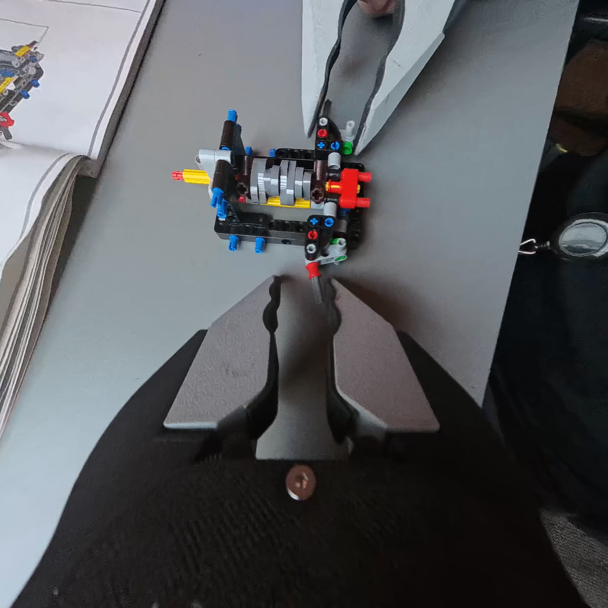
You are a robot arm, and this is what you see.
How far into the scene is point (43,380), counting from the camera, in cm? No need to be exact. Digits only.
14
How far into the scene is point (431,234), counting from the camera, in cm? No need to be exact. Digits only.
16
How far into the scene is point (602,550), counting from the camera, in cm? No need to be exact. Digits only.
72
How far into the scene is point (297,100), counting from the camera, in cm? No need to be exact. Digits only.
18
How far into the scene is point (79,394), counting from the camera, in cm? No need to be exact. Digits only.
14
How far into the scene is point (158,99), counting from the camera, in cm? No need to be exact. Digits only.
18
